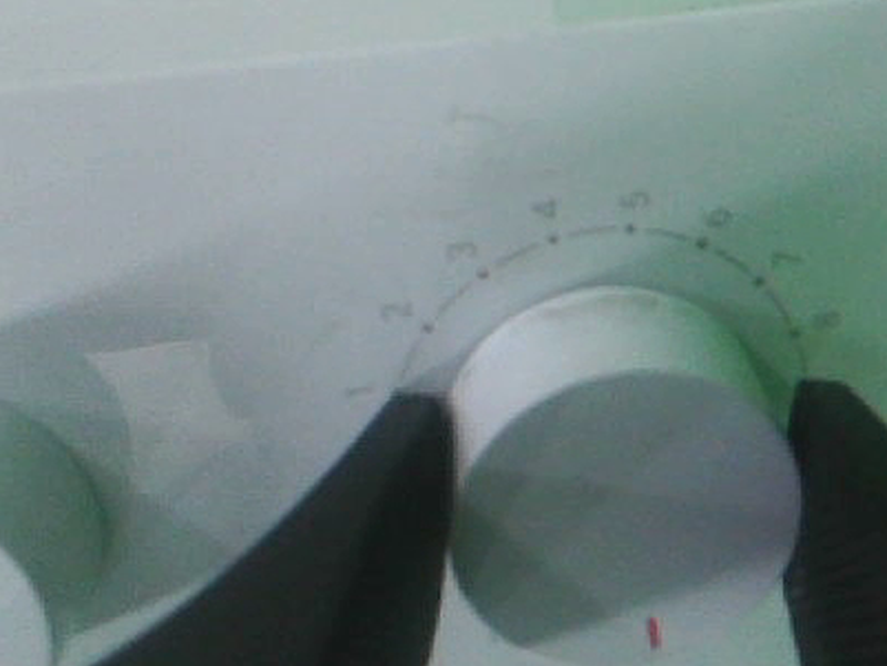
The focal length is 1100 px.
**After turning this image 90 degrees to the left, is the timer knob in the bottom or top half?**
top

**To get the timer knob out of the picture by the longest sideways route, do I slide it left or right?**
left

